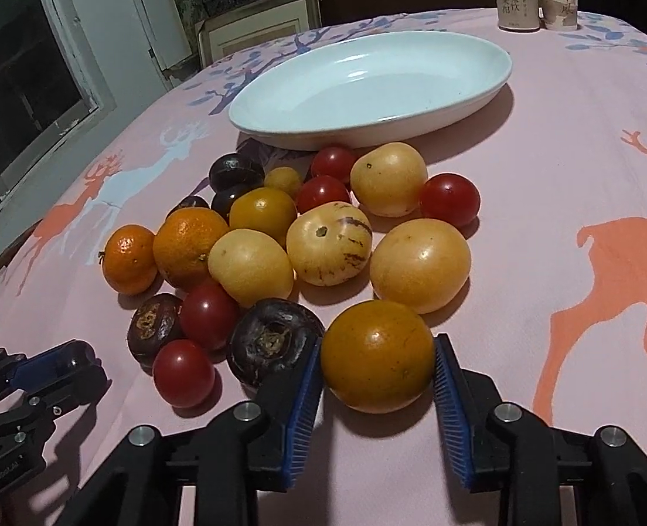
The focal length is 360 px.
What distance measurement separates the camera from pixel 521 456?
58 mm

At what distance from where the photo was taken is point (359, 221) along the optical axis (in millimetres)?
159

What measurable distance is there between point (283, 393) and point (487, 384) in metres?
0.06

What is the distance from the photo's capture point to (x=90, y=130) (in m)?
1.17

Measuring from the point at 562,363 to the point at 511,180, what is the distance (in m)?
0.12

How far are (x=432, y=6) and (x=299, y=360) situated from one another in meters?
1.41

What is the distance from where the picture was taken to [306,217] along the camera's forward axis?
0.558ft

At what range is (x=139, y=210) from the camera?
0.30 m

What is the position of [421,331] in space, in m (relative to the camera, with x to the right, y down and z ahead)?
(0.030, 0.022, 0.109)

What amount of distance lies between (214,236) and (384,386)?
12.1cm

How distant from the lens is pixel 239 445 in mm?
71

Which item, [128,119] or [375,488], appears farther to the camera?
[128,119]

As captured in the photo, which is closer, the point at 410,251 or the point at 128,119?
the point at 410,251

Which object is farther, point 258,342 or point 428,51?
point 428,51

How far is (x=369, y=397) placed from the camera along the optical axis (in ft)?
0.34

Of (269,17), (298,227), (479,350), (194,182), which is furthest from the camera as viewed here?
(269,17)

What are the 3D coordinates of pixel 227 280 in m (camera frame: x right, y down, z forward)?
(-0.043, 0.008, 0.157)

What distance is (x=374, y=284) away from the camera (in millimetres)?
149

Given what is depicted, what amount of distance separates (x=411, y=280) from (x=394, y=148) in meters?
0.08

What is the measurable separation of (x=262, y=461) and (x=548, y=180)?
203 mm

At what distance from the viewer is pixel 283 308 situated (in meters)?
0.15

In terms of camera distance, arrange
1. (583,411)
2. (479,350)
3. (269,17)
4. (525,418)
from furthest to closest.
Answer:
(269,17), (479,350), (583,411), (525,418)

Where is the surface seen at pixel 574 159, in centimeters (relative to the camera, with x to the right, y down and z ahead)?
(15.7, -6.6, 18.1)
